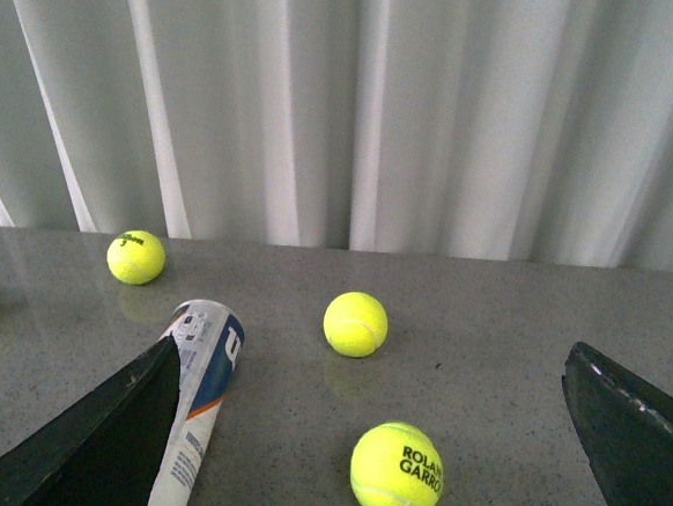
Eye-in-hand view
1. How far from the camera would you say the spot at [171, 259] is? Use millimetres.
642
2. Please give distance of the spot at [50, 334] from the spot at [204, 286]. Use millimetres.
178
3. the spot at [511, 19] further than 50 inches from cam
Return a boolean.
False
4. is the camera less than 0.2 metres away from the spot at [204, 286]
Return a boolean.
False
